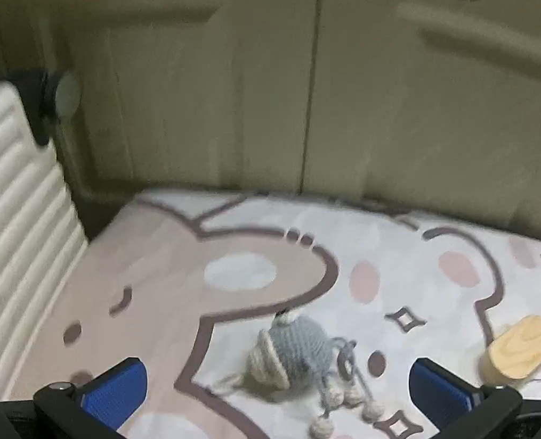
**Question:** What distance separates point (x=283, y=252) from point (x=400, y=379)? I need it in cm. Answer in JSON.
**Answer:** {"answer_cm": 15.9}

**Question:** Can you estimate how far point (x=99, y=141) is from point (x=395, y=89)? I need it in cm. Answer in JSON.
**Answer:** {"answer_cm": 32.3}

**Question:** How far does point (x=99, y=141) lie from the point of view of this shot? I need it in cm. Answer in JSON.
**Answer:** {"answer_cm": 42.6}

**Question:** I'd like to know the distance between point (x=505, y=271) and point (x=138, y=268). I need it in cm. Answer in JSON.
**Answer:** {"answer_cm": 37.0}

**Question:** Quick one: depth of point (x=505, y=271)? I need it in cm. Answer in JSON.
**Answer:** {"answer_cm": 36.4}

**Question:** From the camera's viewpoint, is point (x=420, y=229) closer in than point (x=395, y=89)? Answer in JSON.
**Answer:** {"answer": false}

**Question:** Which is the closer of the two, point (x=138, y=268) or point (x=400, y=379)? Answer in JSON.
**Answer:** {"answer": "point (x=400, y=379)"}

